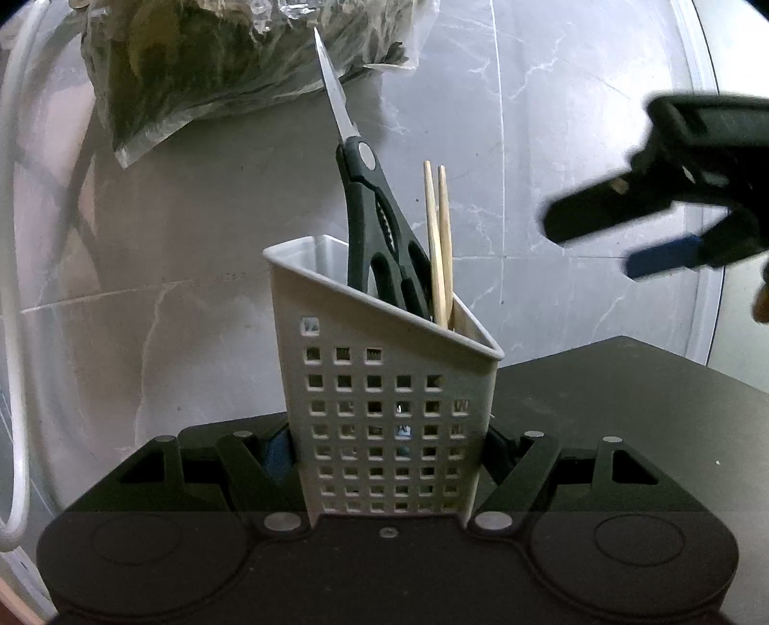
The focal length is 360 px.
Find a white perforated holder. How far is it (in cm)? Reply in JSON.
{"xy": [388, 395], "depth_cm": 11.0}
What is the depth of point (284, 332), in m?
0.106
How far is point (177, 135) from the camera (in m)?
0.236
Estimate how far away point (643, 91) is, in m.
0.444
